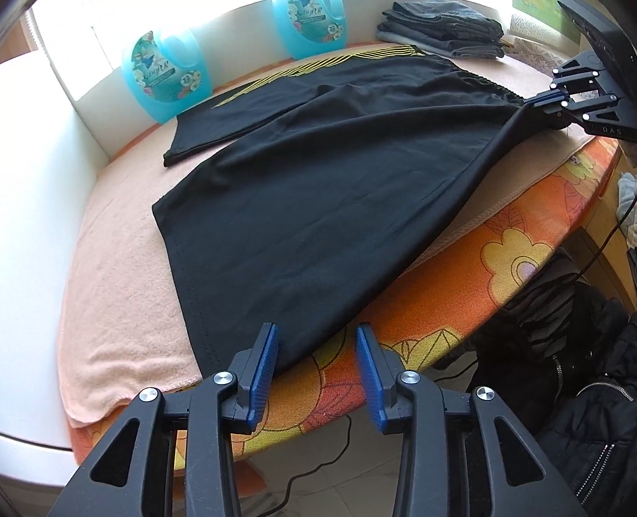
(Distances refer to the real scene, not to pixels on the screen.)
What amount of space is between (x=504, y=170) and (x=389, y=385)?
0.202 meters

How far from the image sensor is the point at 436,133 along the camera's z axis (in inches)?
7.77

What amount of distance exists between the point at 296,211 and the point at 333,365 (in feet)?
0.341

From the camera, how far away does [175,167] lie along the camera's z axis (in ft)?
0.883

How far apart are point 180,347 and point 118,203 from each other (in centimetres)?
26.4

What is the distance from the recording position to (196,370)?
131 millimetres

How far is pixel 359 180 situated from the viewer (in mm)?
180

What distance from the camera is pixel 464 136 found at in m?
0.191

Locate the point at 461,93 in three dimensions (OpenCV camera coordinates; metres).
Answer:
(0.185, -0.214, 0.243)

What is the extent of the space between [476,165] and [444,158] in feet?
0.096

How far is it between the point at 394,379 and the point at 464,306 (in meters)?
0.072

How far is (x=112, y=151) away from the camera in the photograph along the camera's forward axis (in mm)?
442

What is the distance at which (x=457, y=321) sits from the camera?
0.392 ft

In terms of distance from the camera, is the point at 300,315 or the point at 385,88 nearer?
the point at 300,315

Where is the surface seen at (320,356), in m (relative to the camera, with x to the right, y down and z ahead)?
(0.001, 0.051, 0.126)

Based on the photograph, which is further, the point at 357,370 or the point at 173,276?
the point at 173,276

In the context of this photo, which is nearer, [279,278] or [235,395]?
[235,395]

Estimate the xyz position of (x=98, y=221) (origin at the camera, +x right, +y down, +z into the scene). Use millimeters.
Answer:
(-315, -56, 265)

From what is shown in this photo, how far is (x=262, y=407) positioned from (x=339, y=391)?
0.164 ft

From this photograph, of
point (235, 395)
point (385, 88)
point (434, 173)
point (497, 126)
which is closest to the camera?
point (235, 395)

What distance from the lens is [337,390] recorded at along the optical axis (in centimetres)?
11.5

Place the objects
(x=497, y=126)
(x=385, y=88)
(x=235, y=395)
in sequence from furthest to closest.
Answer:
(x=385, y=88) → (x=497, y=126) → (x=235, y=395)

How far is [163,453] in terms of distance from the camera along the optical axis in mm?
49
